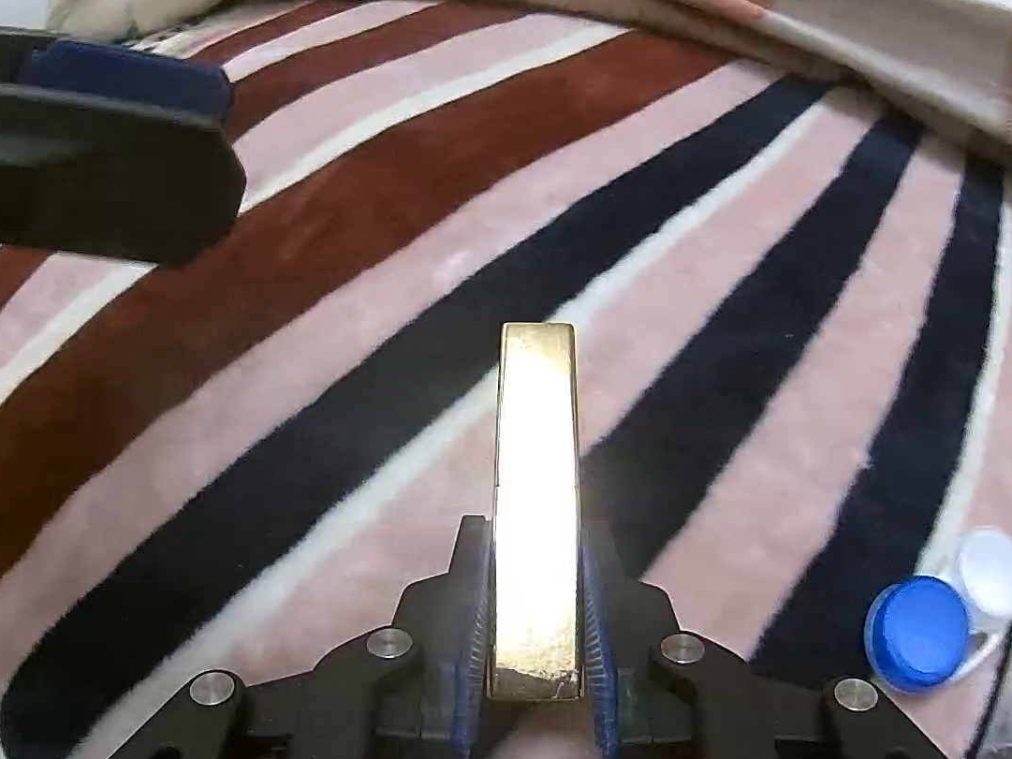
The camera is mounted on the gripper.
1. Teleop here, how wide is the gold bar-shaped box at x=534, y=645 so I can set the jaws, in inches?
0.7 in
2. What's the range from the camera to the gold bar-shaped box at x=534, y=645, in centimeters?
10.3 cm
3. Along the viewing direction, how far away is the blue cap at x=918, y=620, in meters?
0.111 m
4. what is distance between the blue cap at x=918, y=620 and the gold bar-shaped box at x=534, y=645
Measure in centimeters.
9.7 cm
